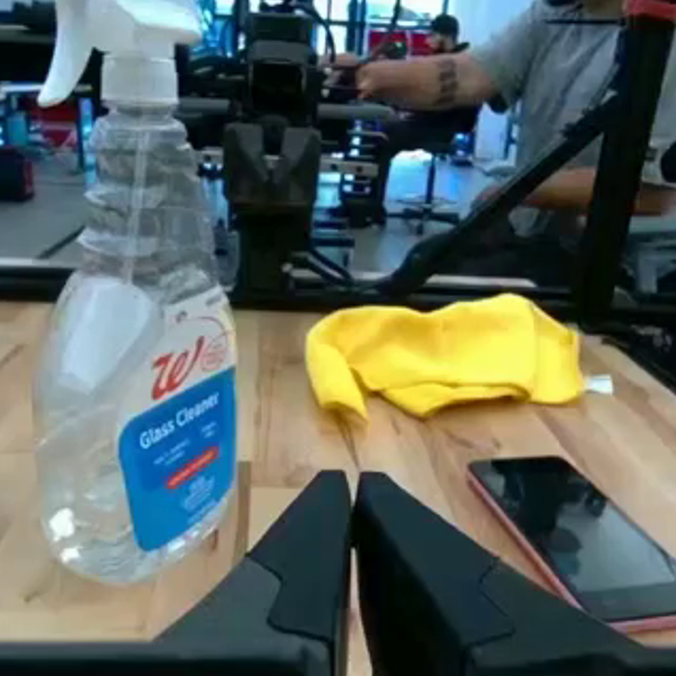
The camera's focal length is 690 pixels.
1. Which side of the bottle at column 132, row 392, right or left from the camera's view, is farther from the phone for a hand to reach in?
left
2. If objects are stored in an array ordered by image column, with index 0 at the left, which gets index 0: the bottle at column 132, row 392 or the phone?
the bottle
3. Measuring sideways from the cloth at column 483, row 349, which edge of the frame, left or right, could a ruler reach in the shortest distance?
right
